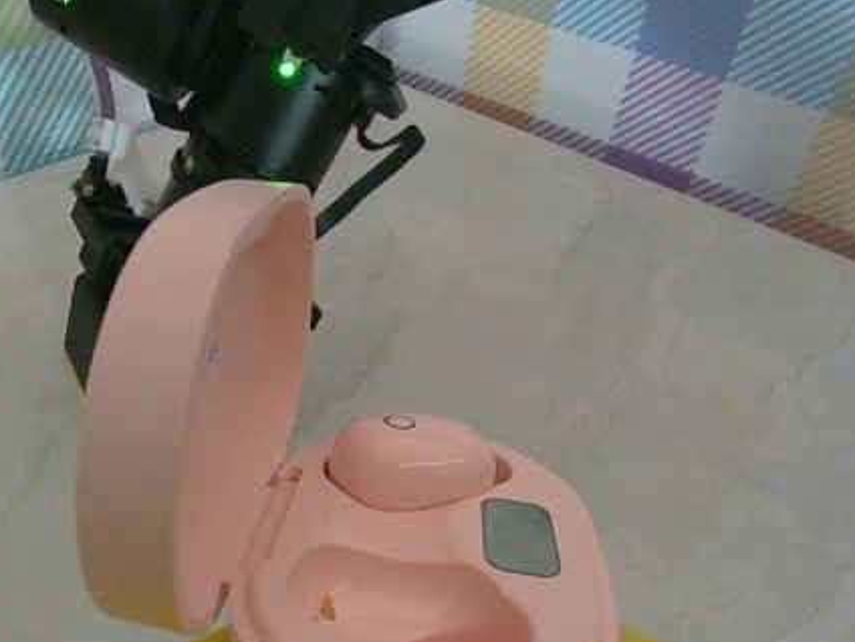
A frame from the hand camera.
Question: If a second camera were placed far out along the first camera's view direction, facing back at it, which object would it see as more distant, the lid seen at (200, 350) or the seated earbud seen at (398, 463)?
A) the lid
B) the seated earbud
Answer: A

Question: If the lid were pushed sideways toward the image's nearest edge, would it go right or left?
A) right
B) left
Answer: B

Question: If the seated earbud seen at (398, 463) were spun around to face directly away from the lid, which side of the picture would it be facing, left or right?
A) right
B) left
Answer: A

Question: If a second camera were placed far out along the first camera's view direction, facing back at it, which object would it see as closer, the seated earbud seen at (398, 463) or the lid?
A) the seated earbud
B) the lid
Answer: A

